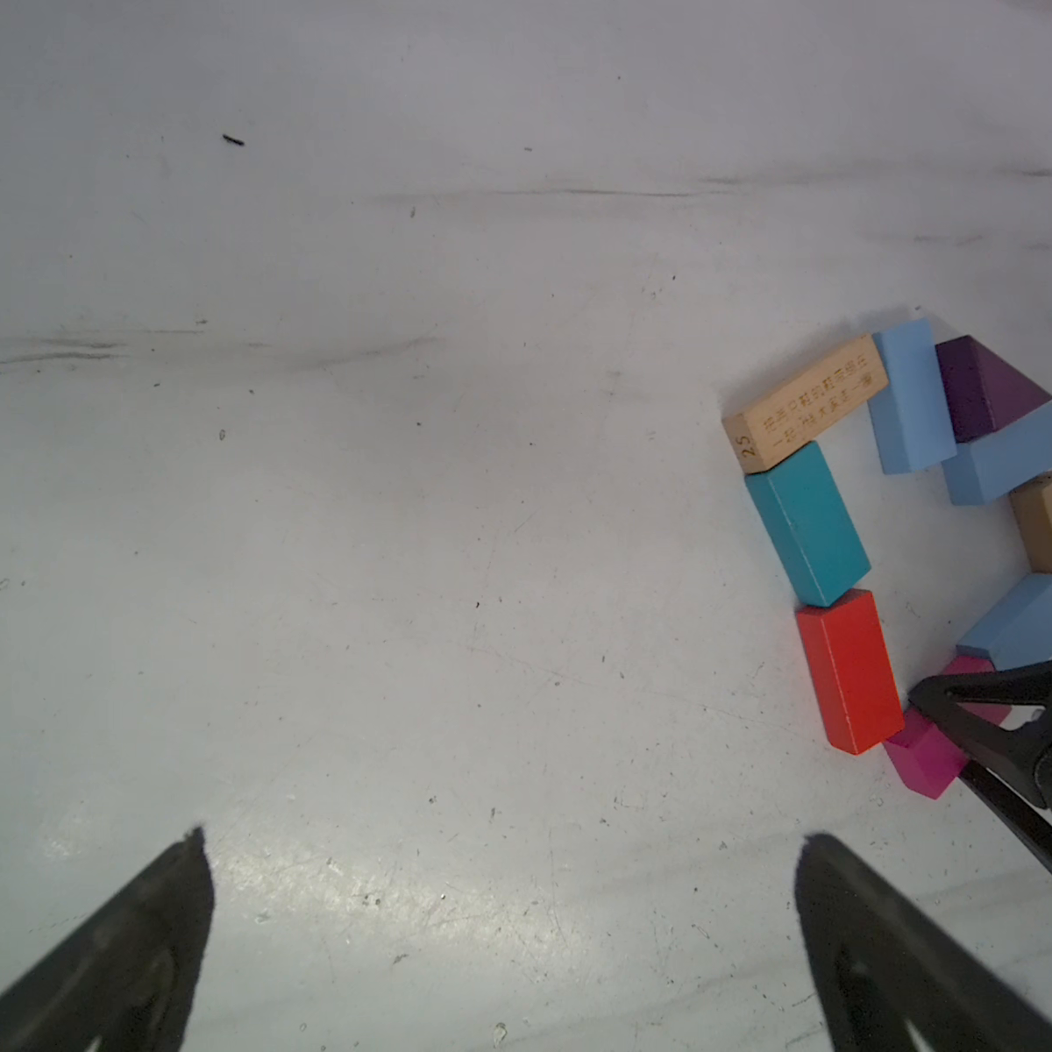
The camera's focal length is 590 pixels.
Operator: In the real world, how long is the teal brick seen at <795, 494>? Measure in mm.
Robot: 59 millimetres
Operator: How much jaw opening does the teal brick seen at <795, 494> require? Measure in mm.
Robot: 32 millimetres
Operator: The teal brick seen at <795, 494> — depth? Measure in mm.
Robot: 240 millimetres
